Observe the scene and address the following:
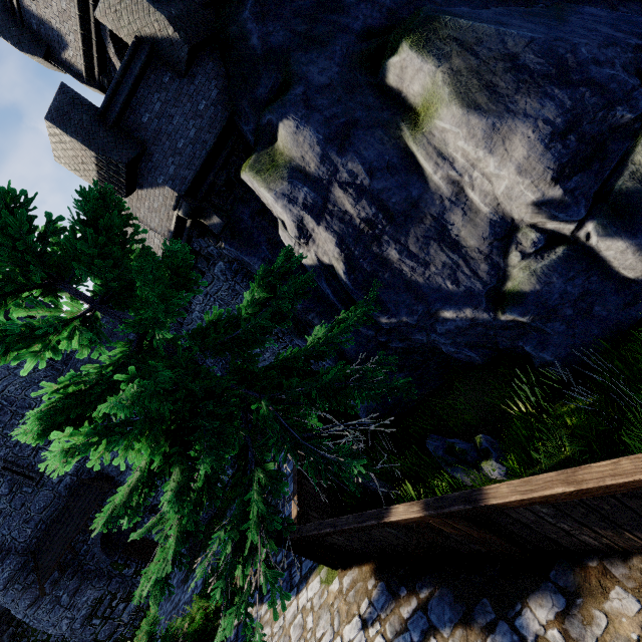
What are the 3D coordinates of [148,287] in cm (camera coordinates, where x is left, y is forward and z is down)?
(218, 407, -43)

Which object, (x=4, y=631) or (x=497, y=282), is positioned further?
(x=4, y=631)

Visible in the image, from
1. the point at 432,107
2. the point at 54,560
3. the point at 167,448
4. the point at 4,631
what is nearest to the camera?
the point at 167,448

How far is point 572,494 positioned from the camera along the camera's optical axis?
241cm

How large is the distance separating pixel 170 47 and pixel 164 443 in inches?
346

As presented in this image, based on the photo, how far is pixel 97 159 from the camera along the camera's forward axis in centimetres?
783

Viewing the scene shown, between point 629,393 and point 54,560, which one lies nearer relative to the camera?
point 629,393

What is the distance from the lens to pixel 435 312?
6793 millimetres

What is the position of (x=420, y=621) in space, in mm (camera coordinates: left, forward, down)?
(-1233, 3967, 3713)

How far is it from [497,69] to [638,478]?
6.16 metres

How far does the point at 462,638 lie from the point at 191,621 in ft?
23.4

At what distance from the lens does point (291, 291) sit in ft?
14.3

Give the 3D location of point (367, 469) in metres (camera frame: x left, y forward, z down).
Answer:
(-0.51, 3.48, 1.61)

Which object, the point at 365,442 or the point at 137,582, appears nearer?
the point at 365,442

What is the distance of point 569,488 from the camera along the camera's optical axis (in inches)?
94.1

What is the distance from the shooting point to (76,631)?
53.4 ft

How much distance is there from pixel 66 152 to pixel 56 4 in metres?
6.29

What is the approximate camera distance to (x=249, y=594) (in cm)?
414

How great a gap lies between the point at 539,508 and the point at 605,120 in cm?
572

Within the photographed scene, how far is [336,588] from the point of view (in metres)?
5.25

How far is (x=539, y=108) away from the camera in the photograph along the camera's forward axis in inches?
203

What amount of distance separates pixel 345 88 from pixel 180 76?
173 inches

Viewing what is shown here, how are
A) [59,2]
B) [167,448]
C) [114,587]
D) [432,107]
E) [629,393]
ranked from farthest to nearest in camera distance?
[114,587] → [59,2] → [432,107] → [629,393] → [167,448]
